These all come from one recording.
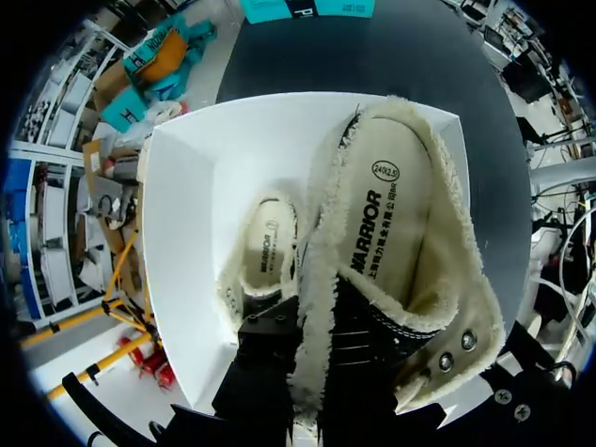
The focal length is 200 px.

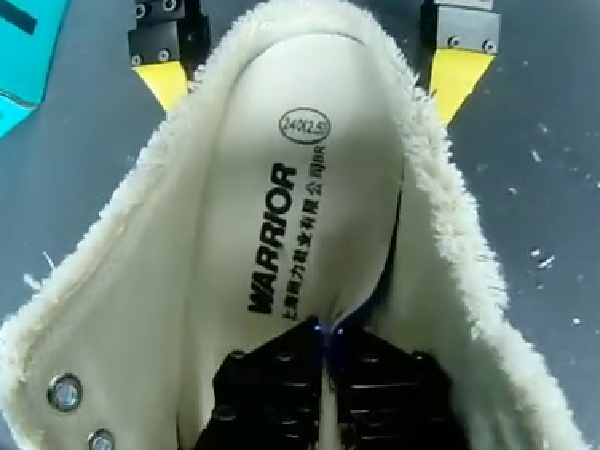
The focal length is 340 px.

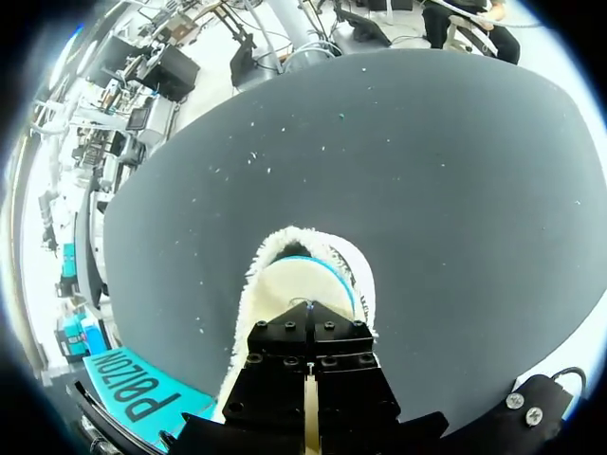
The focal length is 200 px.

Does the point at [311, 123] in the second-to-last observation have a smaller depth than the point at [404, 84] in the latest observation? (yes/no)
Yes

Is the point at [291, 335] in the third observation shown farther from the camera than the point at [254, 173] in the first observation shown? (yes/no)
No

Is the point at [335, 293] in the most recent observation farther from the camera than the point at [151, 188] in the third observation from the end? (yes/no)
No

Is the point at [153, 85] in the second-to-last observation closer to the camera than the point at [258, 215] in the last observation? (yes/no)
Yes

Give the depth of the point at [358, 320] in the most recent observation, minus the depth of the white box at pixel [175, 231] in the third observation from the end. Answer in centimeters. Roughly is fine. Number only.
-12

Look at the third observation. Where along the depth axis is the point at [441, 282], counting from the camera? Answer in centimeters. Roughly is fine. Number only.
12

